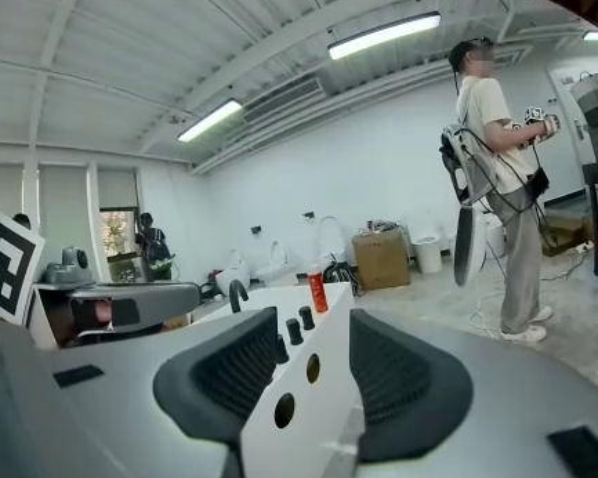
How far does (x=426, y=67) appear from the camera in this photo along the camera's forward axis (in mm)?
2505

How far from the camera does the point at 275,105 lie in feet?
11.083

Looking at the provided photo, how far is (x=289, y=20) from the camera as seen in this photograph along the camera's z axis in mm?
1805

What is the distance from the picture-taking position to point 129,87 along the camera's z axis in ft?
7.064

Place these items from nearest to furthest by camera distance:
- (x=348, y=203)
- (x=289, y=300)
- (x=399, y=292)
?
(x=289, y=300), (x=399, y=292), (x=348, y=203)

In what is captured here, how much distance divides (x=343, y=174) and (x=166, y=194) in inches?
168.89

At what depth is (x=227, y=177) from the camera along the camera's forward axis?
536.8 cm

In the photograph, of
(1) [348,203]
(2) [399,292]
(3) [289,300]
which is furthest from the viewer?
(1) [348,203]

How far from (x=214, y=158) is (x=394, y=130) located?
4170mm

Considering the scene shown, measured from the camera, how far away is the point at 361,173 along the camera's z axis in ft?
12.700

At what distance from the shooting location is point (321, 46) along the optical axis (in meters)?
2.361

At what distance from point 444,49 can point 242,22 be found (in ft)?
11.939

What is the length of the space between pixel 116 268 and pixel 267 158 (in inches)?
164.08

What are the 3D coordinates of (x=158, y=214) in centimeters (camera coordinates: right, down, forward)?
(-334.7, -47.8, 443.9)

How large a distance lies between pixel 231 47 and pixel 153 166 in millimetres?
3668

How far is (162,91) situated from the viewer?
8.330 ft

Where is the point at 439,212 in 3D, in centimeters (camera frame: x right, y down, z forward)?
(256.0, -41.8, 335.1)

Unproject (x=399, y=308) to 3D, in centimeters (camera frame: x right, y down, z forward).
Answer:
(119.9, 86.9, 237.6)

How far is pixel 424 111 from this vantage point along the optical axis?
10.178 feet

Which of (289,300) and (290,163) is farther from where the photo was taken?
(290,163)

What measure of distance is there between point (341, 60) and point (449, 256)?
13.043 feet

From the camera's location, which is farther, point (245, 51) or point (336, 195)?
point (336, 195)

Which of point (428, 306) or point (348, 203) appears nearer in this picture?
point (428, 306)
